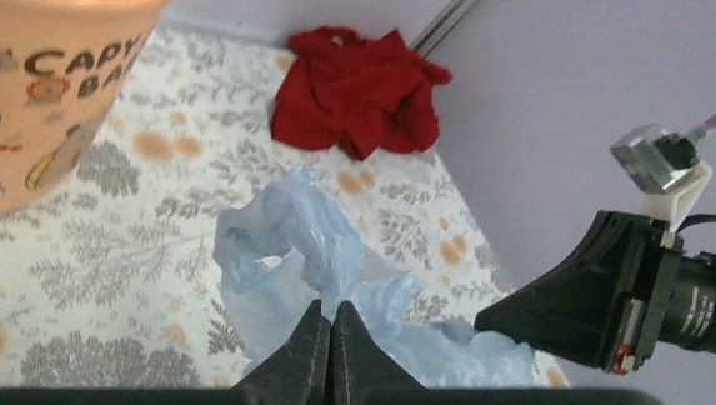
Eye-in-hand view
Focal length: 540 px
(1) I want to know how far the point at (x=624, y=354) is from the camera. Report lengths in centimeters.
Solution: ~32.1 cm
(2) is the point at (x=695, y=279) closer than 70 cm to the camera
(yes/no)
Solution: Yes
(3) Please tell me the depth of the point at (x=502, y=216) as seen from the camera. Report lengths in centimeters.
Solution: ~91.0 cm
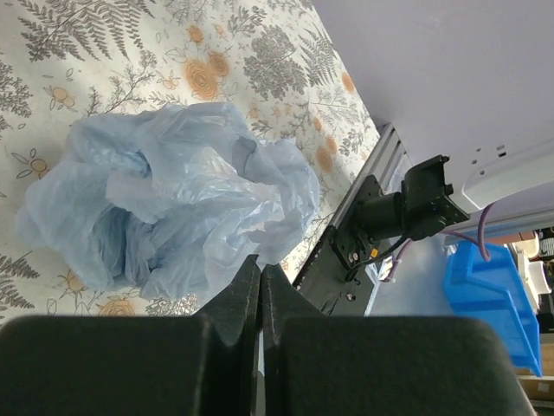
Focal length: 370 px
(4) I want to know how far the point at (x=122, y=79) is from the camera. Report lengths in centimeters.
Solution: ~31.6 cm
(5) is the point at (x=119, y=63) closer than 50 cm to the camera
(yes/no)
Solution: Yes
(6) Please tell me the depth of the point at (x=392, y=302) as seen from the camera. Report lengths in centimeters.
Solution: ~57.6 cm
